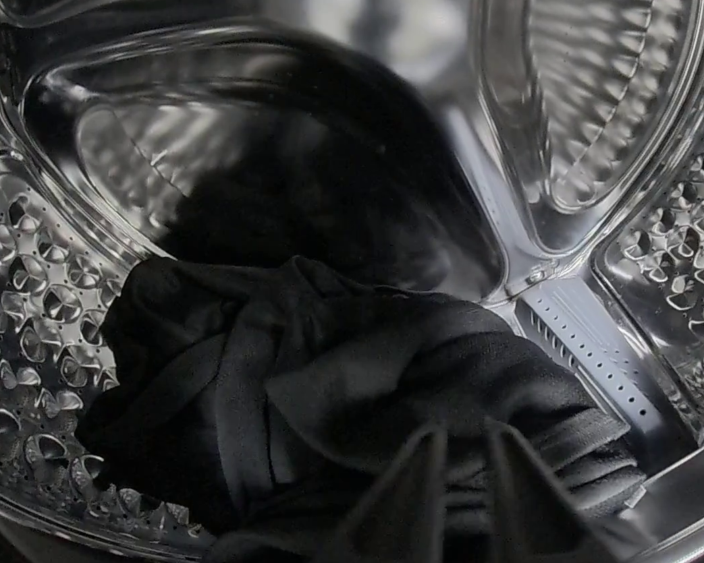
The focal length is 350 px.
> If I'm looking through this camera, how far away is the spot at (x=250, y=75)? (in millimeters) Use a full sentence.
The estimated depth of the spot at (x=250, y=75) from the camera is 171mm.
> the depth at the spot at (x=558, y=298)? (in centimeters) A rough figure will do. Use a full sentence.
The spot at (x=558, y=298) has a depth from the camera of 24cm.
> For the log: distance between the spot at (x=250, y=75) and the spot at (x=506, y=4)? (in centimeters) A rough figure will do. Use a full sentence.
Measured in 3D, the distance from the spot at (x=250, y=75) to the spot at (x=506, y=4) is 14cm.
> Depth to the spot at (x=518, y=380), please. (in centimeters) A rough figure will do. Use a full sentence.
Along the camera's viewing axis, the spot at (x=518, y=380) is 12cm out.
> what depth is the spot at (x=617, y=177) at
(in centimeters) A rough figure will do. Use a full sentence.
The camera is separated from the spot at (x=617, y=177) by 22cm.
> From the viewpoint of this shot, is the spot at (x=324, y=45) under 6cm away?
Nope
